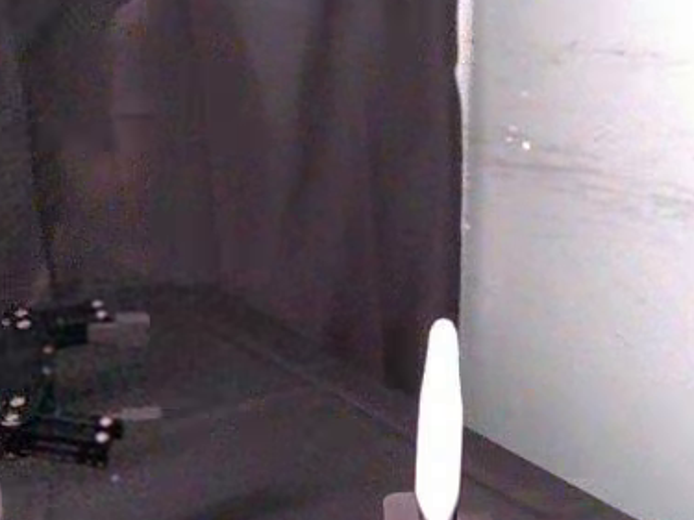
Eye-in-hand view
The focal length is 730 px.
Which is the closer of the two, the spot at pixel x=476, y=237 or the spot at pixel x=596, y=321? the spot at pixel x=596, y=321
Work out how far the spot at pixel x=223, y=176 is from the camera's viewpoint. Measure in inches. A rough figure will do. about 36in
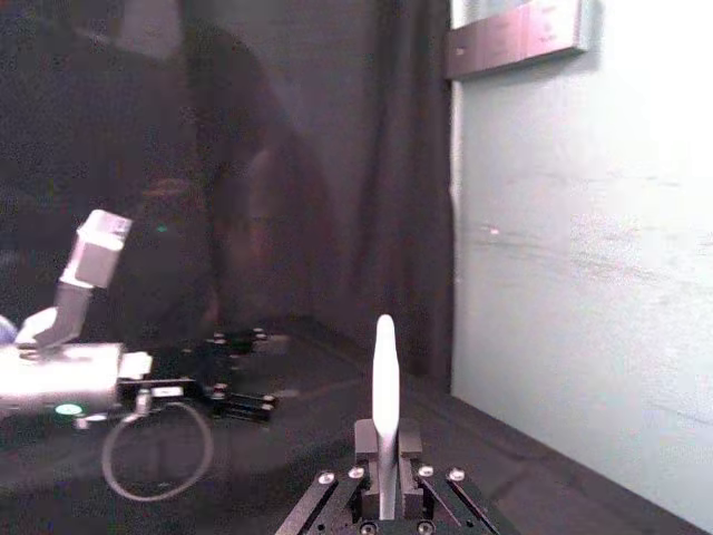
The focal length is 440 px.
Which is the closer of the two, the spot at pixel x=648, y=30 or the spot at pixel x=536, y=93? the spot at pixel x=648, y=30
Work out how far the spot at pixel x=241, y=101 is from the camera's viewpoint. Measure in inches. A rough figure will do. about 32in
